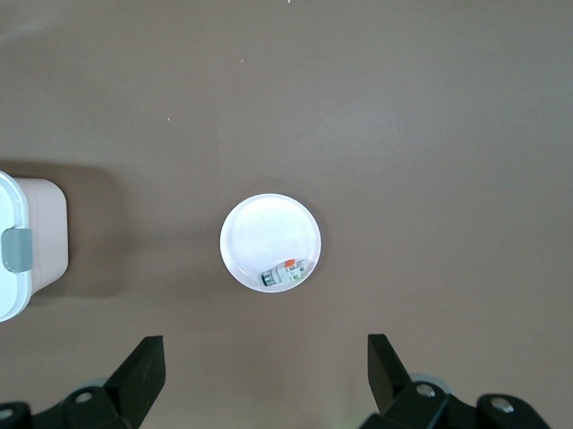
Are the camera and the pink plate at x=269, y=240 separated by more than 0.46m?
yes
